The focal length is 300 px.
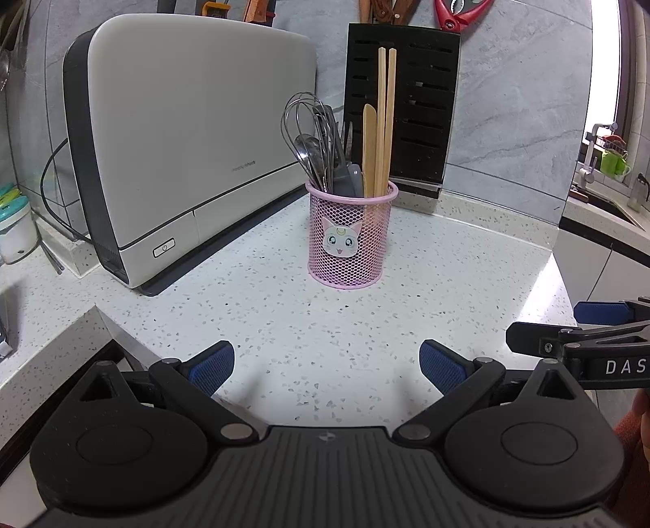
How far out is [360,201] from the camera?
25.4 centimetres

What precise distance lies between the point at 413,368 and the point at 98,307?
319mm

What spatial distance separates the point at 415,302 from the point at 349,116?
29.8cm

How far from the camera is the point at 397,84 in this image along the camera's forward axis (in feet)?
1.188

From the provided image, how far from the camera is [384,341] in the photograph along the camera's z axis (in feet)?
0.822

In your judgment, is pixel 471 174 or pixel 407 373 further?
pixel 471 174

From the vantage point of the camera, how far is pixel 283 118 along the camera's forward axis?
0.374 metres

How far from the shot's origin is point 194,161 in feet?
0.919

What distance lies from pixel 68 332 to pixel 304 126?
449mm

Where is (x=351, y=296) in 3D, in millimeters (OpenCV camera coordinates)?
(28, 24, 300)

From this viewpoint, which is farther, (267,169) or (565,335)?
(267,169)

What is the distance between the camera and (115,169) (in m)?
0.198

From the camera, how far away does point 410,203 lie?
488 millimetres

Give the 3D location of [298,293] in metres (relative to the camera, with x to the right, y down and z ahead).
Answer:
(-0.025, 0.021, 0.301)

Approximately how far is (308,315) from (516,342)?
0.177 metres

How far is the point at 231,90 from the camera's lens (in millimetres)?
284

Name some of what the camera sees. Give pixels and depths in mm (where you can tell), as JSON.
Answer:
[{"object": "wire whisk", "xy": [303, 130]}, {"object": "black slotted knife block", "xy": [402, 106], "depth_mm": 376}, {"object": "pink mesh holder", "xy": [352, 240]}, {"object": "speckled counter", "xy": [366, 325], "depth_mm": 267}, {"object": "large white appliance", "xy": [195, 142], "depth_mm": 272}, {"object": "wooden spatula", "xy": [369, 150], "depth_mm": 293}]

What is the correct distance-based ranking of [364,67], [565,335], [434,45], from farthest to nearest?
[364,67] → [434,45] → [565,335]
